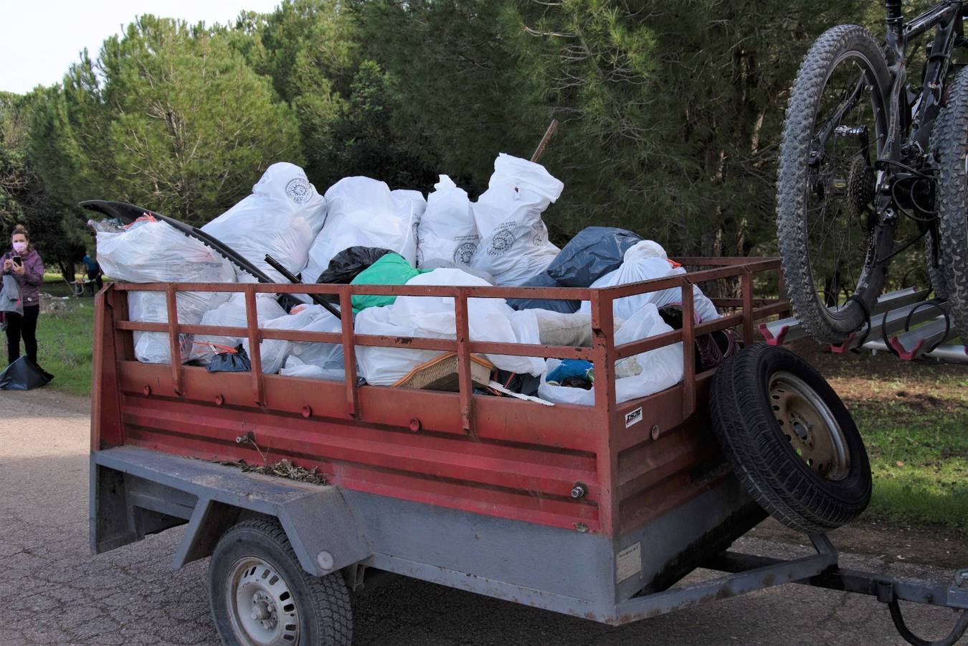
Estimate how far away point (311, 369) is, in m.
3.592
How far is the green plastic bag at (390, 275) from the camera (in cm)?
394.3
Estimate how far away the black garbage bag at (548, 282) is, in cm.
398.6
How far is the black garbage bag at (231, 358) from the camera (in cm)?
382.4
